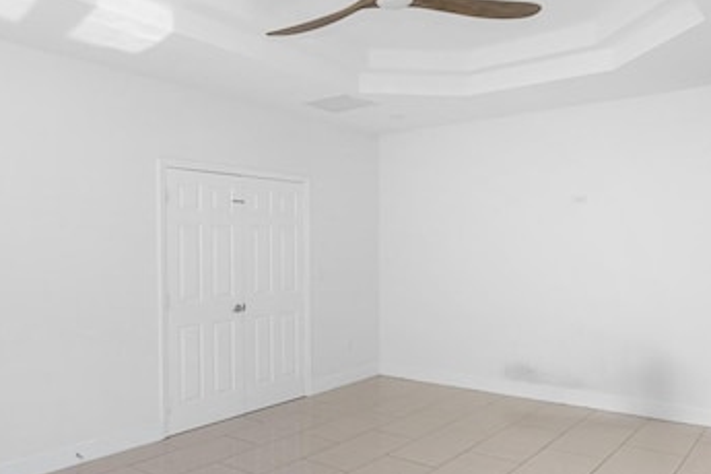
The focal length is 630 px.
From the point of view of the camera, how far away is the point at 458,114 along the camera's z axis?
602 cm

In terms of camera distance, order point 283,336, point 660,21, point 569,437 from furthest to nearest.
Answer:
point 283,336
point 569,437
point 660,21

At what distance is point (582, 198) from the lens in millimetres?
5698

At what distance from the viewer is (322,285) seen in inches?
247

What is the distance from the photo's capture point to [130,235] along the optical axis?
453 cm

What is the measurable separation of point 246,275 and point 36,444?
6.92 feet

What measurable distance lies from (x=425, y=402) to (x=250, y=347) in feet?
5.53

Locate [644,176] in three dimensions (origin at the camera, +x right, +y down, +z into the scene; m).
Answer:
(2.43, -0.51, 5.37)

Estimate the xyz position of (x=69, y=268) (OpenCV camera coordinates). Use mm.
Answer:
(-1913, 213, 4132)

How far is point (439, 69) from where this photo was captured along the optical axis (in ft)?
17.1

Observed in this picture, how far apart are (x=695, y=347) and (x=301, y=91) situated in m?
3.79

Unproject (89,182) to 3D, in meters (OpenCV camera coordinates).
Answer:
(-1.83, -0.38, 4.27)

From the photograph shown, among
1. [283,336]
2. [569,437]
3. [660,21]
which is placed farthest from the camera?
[283,336]

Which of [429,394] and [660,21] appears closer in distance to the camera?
[660,21]

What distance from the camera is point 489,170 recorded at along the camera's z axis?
6.23 m

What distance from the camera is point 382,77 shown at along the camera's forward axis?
5190mm

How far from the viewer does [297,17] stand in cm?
418

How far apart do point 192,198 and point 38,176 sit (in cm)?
124

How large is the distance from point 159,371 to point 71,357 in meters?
0.72

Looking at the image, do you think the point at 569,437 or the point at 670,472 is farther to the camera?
the point at 569,437

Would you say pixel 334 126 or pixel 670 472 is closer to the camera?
pixel 670 472

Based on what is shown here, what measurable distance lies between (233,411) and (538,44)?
3.86 m

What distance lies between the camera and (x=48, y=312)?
401 cm
